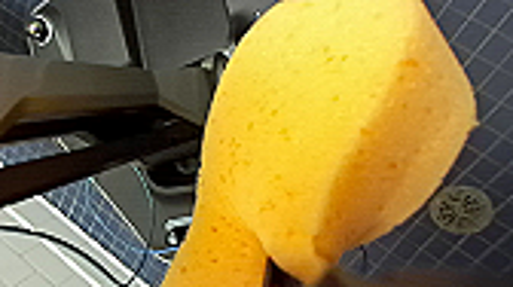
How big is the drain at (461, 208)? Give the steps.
Physical size ≈ 11.7 cm
Edges: (461, 187), (461, 233)
Apparent size = 233 − 187 = 46 px
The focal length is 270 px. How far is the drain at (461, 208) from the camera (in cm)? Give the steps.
Depth = focal length × physical size ÷ apparent size = 270 × 11.7 ÷ 46 = 68.7 cm
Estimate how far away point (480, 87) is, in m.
0.563
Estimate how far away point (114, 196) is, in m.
0.493
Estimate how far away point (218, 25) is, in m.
0.424
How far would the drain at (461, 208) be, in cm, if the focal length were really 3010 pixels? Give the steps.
Depth = focal length × physical size ÷ apparent size = 3010 × 11.7 ÷ 46 = 765.6 cm
